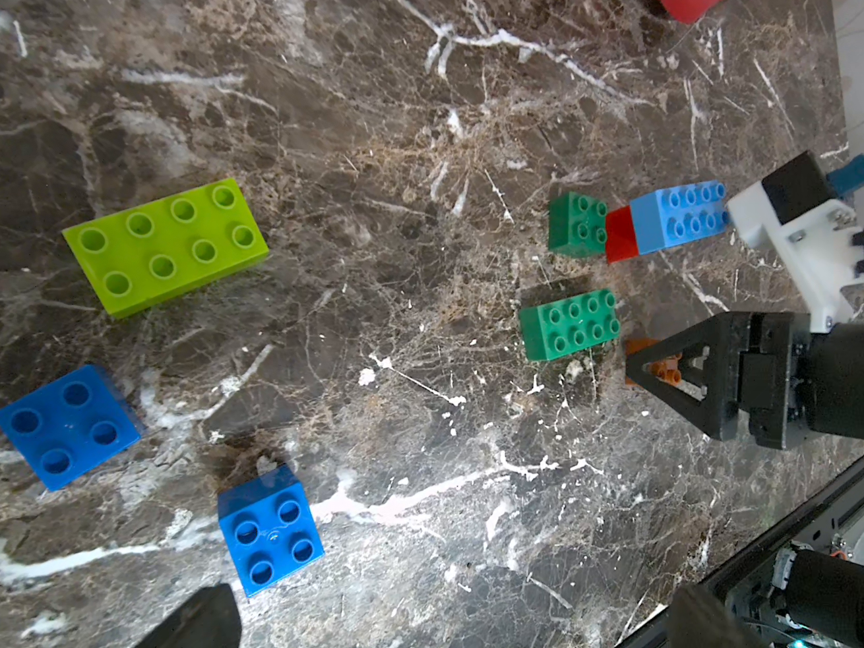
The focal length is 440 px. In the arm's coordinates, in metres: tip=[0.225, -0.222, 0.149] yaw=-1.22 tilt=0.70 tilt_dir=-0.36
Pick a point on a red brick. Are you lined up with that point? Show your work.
Red brick: at (620, 235)
Where the gripper would land if lowered straight down: (308, 480)
Gap right in the image ≈ 0.197 m
Gap up in the image ≈ 0.138 m
Image right, in the arm's axes = (cos(yaw), sin(yaw)) = (cos(-1.22), sin(-1.22)) = (0.344, -0.939)
Image up, in the arm's axes = (-sin(yaw), cos(yaw)) = (0.939, 0.344)
Move = gap right · image right + gap up · image up = 0.197 · (0.344, -0.939) + 0.138 · (0.939, 0.344) = (0.197, -0.138) m
Goal = tip + move = (0.225, -0.222) + (0.197, -0.138) = (0.422, -0.360) m
Distance to move = √(0.197² + (-0.138)²) = 0.241 m
Lined up (within 0.02 m)? 0.241 ≥ 0.02, so no
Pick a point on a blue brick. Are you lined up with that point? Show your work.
Blue brick: at (677, 213)
Where the gripper would land if lowered straight down: (308, 480)
Gap right in the image ≈ 0.200 m
Gap up in the image ≈ 0.140 m
Image right, in the arm's axes = (cos(yaw), sin(yaw)) = (cos(-1.22), sin(-1.22)) = (0.344, -0.939)
Image up, in the arm's axes = (-sin(yaw), cos(yaw)) = (0.939, 0.344)
Move = gap right · image right + gap up · image up = 0.200 · (0.344, -0.939) + 0.140 · (0.939, 0.344) = (0.200, -0.140) m
Goal = tip + move = (0.225, -0.222) + (0.200, -0.140) = (0.425, -0.362) m
Distance to move = √(0.200² + (-0.140)²) = 0.244 m
Lined up (within 0.02 m)? 0.244 ≥ 0.02, so no
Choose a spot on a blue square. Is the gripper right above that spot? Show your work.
Blue square: at (270, 528)
Where the gripper would land if lowered straight down: (308, 480)
Gap right in the image ≈ -0.023 m
Gap up in the image ≈ -0.008 m
Image right, in the arm's axes = (cos(yaw), sin(yaw)) = (cos(-1.22), sin(-1.22)) = (0.344, -0.939)
Image up, in the arm's axes = (-sin(yaw), cos(yaw)) = (0.939, 0.344)
Move = gap right · image right + gap up · image up = -0.023 · (0.344, -0.939) + (-0.008) · (0.939, 0.344) = (-0.015, 0.019) m
Goal = tip + move = (0.225, -0.222) + (-0.015, 0.019) = (0.210, -0.203) m
Distance to move = √((-0.015)² + 0.019²) = 0.024 m
Lined up (within 0.02 m)? 0.024 ≥ 0.02, so no
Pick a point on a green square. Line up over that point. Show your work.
Green square: at (578, 223)
Where the gripper would land if lowered straight down: (308, 480)
Gap right in the image ≈ 0.160 m
Gap up in the image ≈ 0.140 m
Image right, in the arm's axes = (cos(yaw), sin(yaw)) = (cos(-1.22), sin(-1.22)) = (0.344, -0.939)
Image up, in the arm's axes = (-sin(yaw), cos(yaw)) = (0.939, 0.344)
Move = gap right · image right + gap up · image up = 0.160 · (0.344, -0.939) + 0.140 · (0.939, 0.344) = (0.186, -0.102) m
Goal = tip + move = (0.225, -0.222) + (0.186, -0.102) = (0.411, -0.324) m
Distance to move = √(0.186² + (-0.102)²) = 0.212 m
Lined up already (within 0.02 m)? 0.212 ≥ 0.02, so no
